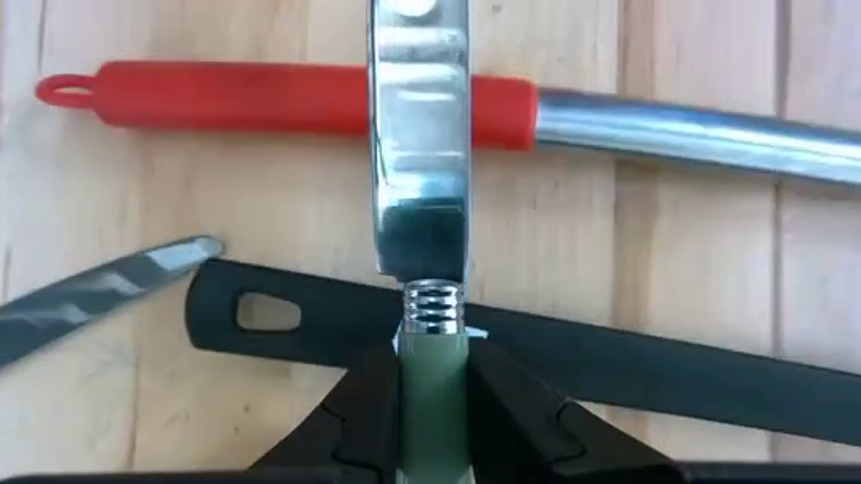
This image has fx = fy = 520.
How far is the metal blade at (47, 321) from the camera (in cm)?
15.7
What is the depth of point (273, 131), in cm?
13.4
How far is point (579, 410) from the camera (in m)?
0.074
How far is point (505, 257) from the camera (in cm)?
14.2
